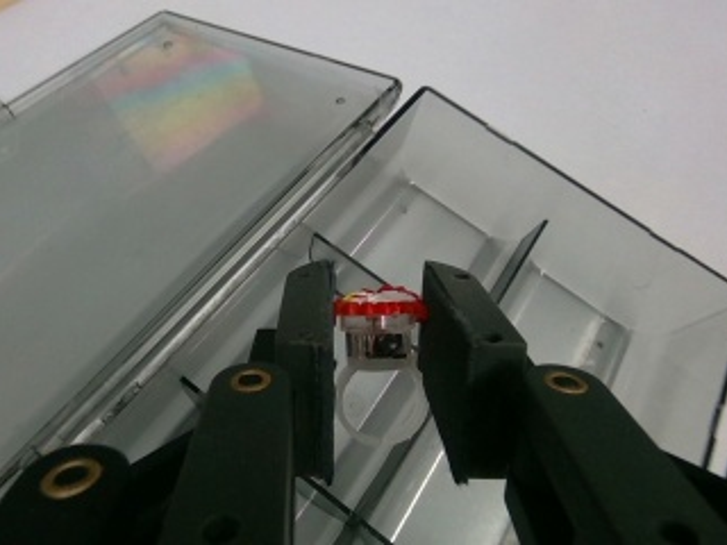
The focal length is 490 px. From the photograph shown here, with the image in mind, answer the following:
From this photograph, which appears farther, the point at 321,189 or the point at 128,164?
the point at 128,164

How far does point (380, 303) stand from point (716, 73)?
29.6 cm

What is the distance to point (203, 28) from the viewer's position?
216mm

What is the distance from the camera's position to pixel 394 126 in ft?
0.525

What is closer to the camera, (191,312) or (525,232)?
(191,312)

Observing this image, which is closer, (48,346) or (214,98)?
(48,346)

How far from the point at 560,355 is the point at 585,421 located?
0.128 m

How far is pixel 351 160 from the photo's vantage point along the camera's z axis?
149mm

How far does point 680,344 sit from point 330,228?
0.127m

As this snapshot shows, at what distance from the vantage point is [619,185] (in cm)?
23.1

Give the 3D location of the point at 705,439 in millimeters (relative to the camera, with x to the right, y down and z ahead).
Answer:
(89, 43, 133)

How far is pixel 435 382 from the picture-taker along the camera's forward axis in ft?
0.305

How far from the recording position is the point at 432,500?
0.496ft

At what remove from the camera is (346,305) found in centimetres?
9.6

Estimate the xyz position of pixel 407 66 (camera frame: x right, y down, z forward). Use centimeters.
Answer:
(2.1, -9.8, 23.7)

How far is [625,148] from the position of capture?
0.243 meters

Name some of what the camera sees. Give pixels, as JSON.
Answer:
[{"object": "small ring", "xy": [375, 341]}, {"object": "smoky clear organizer box", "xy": [648, 282]}]
